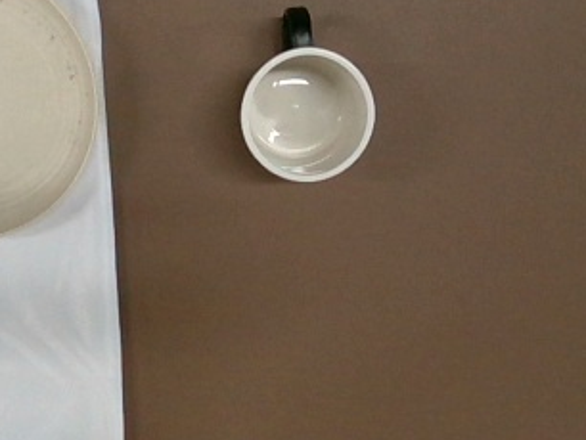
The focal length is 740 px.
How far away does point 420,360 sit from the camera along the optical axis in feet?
2.119

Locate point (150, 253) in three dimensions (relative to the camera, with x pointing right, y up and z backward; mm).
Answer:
(-118, -28, -605)

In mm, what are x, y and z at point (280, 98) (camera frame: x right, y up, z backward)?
(-11, 96, -587)

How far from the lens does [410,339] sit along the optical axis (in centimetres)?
64.1

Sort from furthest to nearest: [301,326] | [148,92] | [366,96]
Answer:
[301,326], [148,92], [366,96]

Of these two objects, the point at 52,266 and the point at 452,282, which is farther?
the point at 452,282

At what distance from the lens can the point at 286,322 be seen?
2.060 feet

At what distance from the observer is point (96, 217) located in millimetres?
586

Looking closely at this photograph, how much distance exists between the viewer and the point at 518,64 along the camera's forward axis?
23.94 inches

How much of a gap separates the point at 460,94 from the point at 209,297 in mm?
258

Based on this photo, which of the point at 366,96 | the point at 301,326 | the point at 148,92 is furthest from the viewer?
the point at 301,326

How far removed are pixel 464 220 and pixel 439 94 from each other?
10.4cm

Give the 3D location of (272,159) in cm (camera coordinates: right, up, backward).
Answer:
(-1.7, 4.7, -58.7)

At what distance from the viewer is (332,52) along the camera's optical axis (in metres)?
0.541

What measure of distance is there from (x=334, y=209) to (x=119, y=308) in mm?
195

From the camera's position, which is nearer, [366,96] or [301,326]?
[366,96]

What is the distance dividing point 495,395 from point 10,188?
43.7cm

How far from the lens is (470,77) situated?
60.7cm

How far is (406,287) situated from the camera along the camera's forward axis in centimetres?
63.3

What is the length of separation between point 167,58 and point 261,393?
29.1cm

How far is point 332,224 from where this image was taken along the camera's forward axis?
617mm

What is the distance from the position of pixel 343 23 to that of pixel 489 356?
300mm

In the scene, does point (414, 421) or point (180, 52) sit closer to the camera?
point (180, 52)
